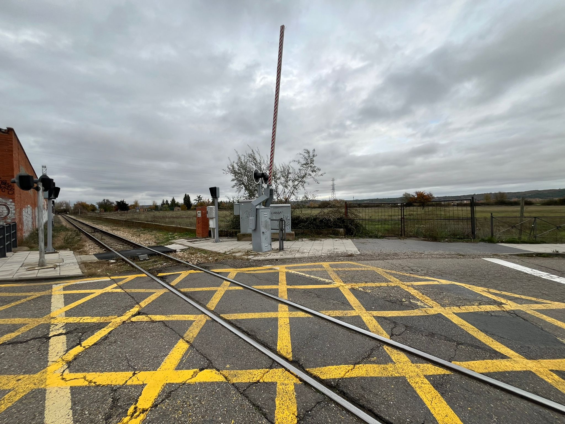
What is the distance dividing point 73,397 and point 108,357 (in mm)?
562

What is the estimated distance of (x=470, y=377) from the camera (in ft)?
6.95

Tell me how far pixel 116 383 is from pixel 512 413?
3.14 metres

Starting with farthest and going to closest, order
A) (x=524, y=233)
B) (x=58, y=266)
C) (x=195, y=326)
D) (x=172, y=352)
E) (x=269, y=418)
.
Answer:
(x=524, y=233)
(x=58, y=266)
(x=195, y=326)
(x=172, y=352)
(x=269, y=418)

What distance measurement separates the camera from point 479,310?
3.46 m

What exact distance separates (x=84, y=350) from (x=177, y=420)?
1.67 meters

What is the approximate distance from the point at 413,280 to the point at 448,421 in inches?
141

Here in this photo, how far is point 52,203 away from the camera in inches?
441

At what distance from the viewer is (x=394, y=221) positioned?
12328 mm

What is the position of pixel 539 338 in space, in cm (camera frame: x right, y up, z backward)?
(290, -142, -272)

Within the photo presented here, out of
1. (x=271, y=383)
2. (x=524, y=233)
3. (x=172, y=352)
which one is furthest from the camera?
(x=524, y=233)

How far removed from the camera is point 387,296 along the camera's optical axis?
13.3 feet

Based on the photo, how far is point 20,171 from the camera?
592 inches

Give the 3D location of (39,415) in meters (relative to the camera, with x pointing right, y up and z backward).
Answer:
(-1.80, -1.51, -1.79)

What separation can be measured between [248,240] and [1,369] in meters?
9.28

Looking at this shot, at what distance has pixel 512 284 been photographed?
15.0ft

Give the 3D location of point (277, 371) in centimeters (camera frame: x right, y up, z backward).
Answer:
(-5, -147, -223)

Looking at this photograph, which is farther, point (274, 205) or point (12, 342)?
point (274, 205)

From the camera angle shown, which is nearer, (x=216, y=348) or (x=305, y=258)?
(x=216, y=348)

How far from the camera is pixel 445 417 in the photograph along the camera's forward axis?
1.71 m

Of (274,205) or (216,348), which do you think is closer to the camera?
(216,348)

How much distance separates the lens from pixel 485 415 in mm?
1735

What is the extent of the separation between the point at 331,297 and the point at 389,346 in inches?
58.2
